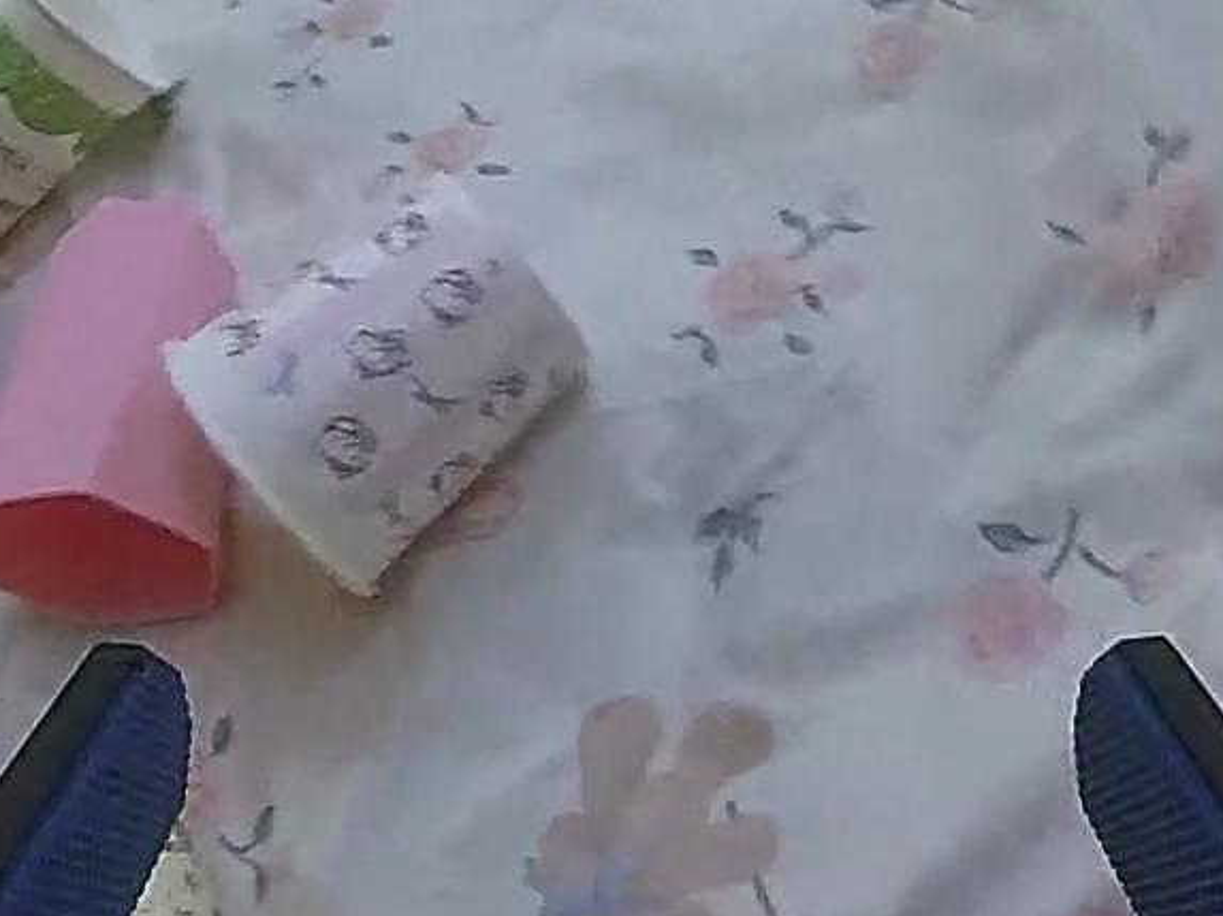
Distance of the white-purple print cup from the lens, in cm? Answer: 26 centimeters
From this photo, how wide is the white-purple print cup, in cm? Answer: 7 centimeters
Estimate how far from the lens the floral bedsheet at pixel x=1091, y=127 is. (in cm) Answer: 28 centimeters
